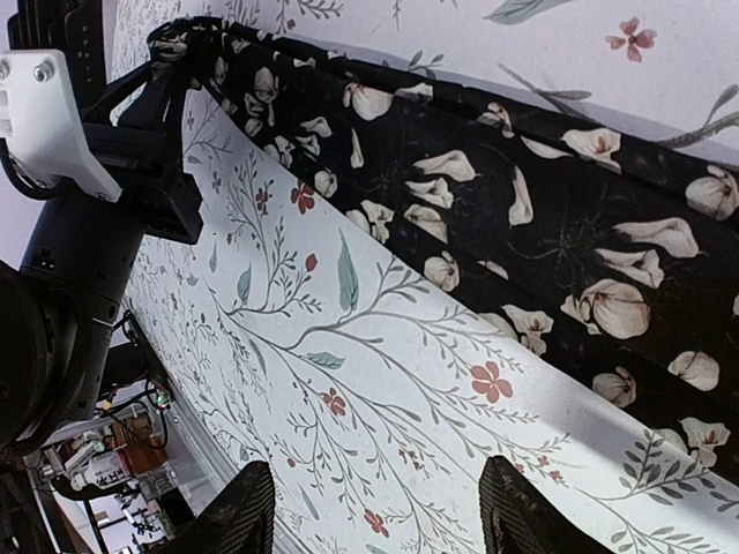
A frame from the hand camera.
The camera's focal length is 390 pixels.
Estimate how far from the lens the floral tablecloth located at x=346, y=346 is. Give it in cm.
16.2
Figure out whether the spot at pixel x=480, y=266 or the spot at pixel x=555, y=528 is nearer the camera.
spot at pixel x=555, y=528
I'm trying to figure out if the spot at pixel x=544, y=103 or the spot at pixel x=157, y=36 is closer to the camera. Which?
spot at pixel x=544, y=103
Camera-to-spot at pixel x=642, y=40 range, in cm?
6.3
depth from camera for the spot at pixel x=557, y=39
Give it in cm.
7.7
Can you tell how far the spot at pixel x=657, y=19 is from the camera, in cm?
5.9
